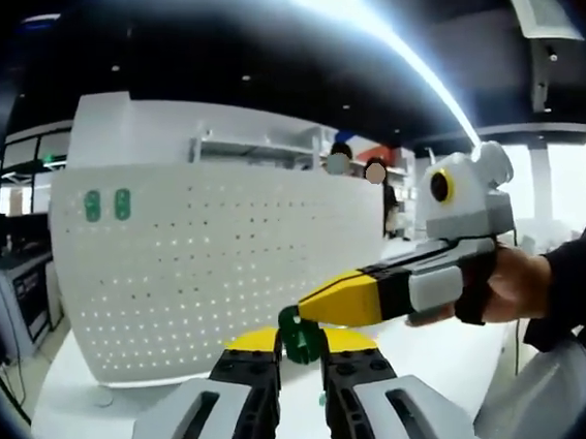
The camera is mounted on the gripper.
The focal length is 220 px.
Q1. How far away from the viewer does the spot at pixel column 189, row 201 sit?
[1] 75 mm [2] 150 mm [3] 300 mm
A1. [3]

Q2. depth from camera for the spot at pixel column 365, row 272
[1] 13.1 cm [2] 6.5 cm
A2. [1]

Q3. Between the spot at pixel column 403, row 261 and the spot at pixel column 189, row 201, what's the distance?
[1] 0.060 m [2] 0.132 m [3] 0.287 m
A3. [3]

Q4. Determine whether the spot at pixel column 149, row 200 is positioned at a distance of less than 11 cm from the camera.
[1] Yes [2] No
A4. [2]

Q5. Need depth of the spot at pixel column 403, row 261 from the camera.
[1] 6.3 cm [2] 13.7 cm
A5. [2]

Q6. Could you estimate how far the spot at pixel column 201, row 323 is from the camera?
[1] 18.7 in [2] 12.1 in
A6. [2]

